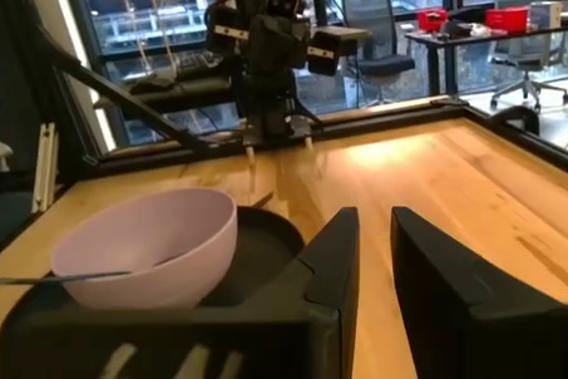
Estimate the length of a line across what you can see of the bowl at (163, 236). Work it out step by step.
Physical span ≈ 14.3 cm
Opposite edges: (54, 248), (235, 248)
Apparent span = 235 - 54 = 181 px
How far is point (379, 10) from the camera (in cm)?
355.7
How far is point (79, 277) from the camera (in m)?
0.276
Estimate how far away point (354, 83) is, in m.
3.510
